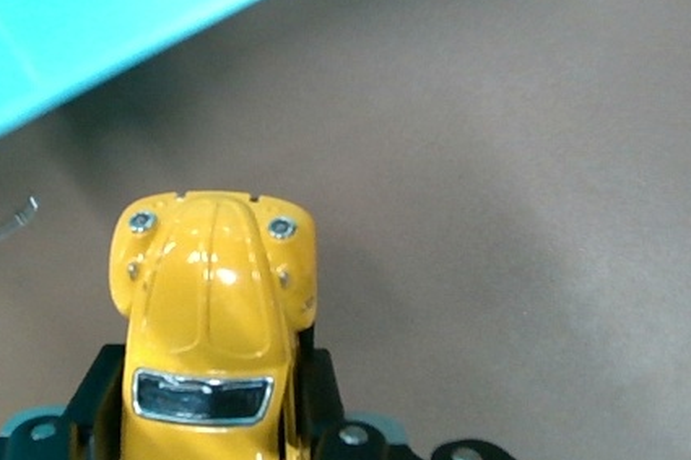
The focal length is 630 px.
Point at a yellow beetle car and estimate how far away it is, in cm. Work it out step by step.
Location: (213, 285)
Endpoints: (124, 370), (295, 370)
Size in pixels = 295 - 124 = 171 px
Physical size ~ 3.7 cm
Depth = focal length * physical size / size in pixels = 630 * 3.7 / 171 = 13.6 cm
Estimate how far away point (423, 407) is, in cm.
28.7
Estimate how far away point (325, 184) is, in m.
0.27
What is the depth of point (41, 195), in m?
0.29
